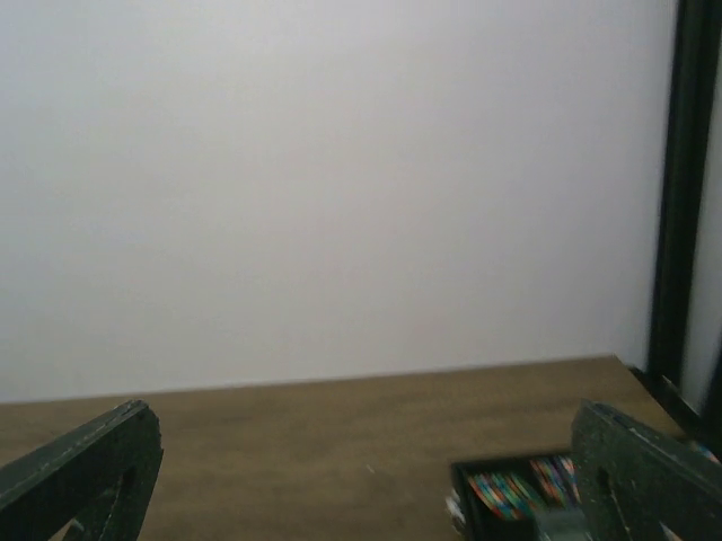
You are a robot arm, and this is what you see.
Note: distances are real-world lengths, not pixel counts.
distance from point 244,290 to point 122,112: 25 cm
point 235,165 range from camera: 52 cm
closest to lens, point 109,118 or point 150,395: Point 109,118
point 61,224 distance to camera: 56 cm
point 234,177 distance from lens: 52 cm
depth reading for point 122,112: 51 cm
